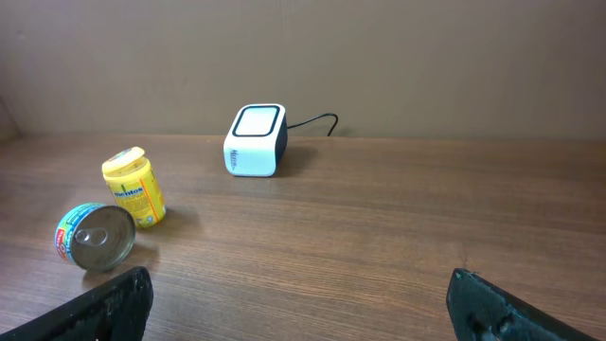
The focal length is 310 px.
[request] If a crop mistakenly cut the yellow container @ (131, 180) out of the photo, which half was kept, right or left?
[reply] right
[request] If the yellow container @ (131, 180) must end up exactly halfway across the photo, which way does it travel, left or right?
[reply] right
